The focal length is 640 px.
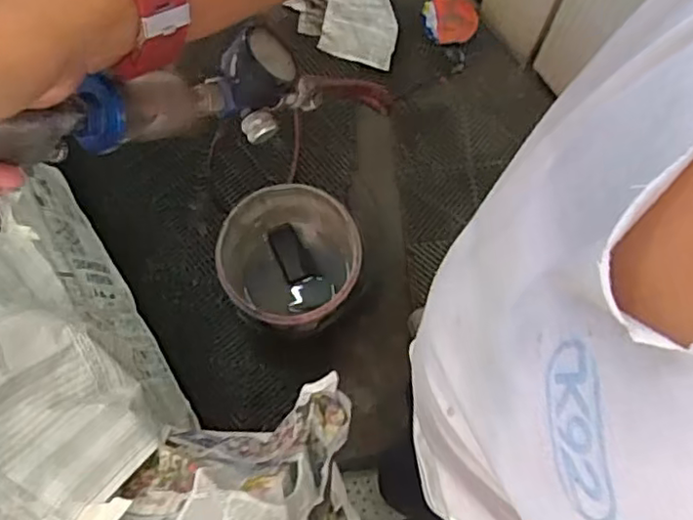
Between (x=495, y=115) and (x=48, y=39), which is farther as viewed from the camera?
(x=495, y=115)

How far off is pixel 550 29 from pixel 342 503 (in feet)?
4.157

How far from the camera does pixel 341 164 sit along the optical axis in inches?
64.93

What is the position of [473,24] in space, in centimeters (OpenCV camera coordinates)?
(35.8, -65.9, 178.7)

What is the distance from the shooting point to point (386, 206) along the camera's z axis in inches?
63.99

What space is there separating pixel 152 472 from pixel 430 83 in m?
1.416

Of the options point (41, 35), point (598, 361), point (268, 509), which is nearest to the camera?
point (41, 35)

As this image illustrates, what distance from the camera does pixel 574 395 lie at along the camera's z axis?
29.2cm

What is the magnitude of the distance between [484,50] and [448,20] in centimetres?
13.7

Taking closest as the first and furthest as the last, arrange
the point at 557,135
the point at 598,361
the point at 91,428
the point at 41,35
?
1. the point at 41,35
2. the point at 598,361
3. the point at 557,135
4. the point at 91,428

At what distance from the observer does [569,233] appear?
32.3 centimetres

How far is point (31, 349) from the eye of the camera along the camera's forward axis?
606 millimetres

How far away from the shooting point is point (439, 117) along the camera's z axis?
1.724m

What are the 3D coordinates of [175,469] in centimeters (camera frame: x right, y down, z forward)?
(-15.9, 19.4, 58.9)

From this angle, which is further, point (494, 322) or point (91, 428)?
point (91, 428)

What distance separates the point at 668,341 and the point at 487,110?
158.2cm

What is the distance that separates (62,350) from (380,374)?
3.152 ft

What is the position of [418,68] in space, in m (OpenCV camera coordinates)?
(0.201, -0.534, 1.781)

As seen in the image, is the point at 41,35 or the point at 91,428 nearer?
the point at 41,35

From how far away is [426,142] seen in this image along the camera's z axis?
66.62 inches

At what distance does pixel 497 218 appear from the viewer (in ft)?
1.484

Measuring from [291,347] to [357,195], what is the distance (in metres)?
0.421

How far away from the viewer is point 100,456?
584 millimetres
